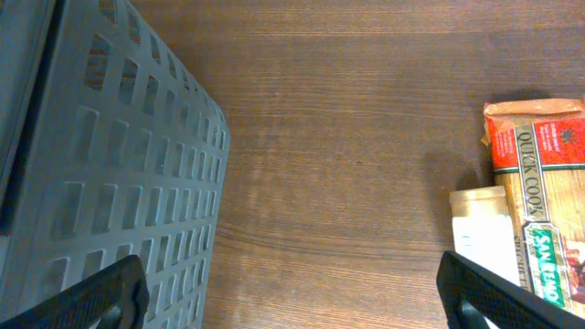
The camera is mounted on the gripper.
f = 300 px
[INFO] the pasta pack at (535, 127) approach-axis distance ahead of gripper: 20.5 centimetres
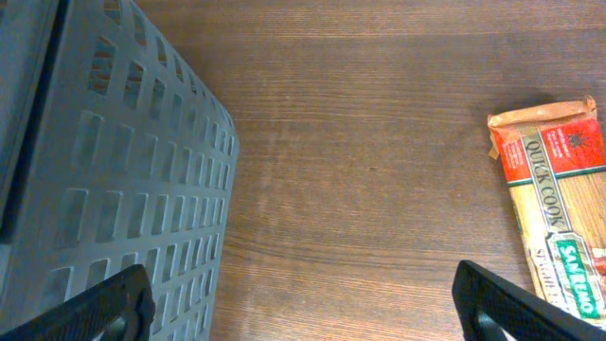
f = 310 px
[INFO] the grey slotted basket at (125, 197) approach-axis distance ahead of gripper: 7.8 centimetres
